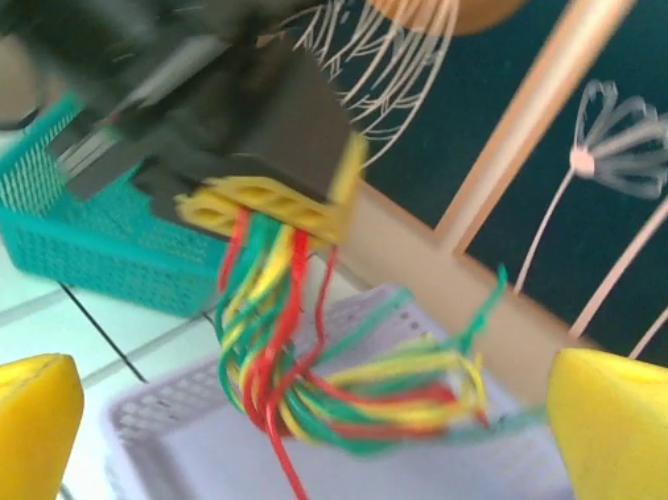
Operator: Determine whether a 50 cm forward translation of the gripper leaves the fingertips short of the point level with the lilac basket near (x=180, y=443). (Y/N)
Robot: N
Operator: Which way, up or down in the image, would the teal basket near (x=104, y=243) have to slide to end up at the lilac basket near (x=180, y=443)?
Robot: Down
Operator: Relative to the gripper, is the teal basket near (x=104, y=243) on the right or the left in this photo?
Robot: Left
